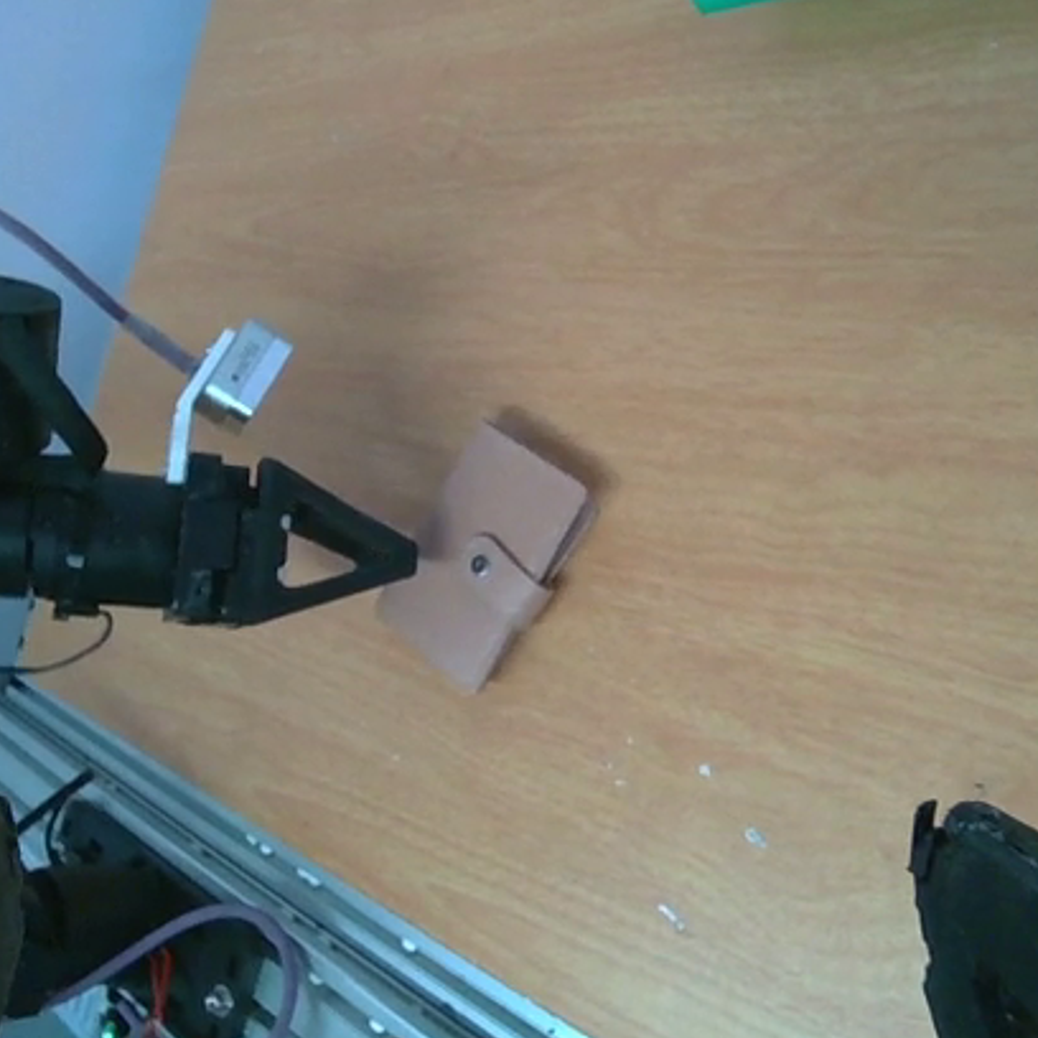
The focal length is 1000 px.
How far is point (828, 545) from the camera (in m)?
0.363
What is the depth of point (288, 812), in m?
0.515
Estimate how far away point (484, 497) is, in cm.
45.7
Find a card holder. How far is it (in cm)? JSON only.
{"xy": [507, 520], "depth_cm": 44.6}
